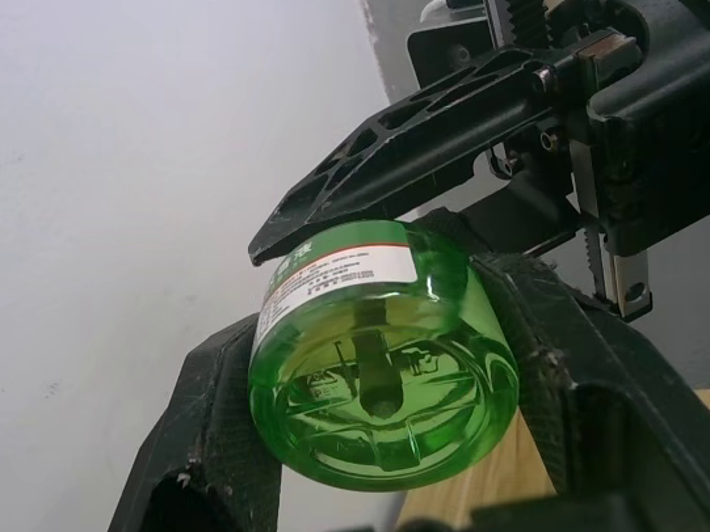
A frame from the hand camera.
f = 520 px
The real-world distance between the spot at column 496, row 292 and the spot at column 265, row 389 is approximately 41 mm.
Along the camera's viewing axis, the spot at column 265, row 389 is 80 mm out.
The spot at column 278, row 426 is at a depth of 82 mm.
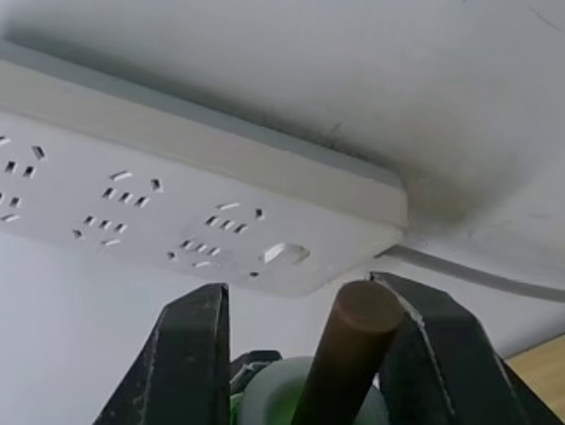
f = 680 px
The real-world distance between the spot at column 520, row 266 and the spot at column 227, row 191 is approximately 184 mm.
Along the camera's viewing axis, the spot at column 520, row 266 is 348 mm out.
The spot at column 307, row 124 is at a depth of 253 mm.
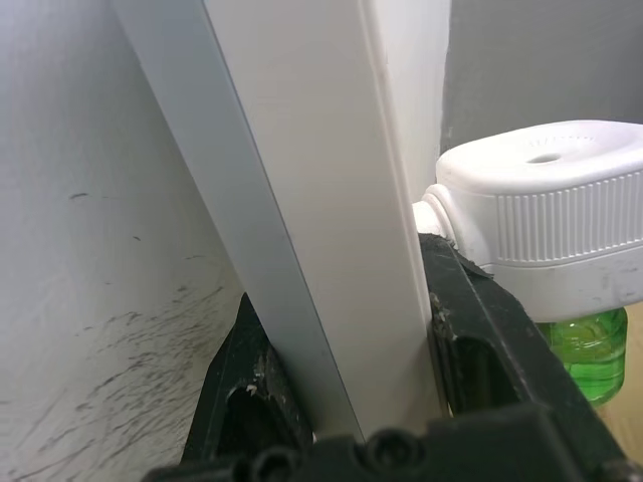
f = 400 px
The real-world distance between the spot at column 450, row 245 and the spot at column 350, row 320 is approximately 30 mm.
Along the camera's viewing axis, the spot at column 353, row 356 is 64 mm out.
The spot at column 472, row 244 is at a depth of 83 mm.
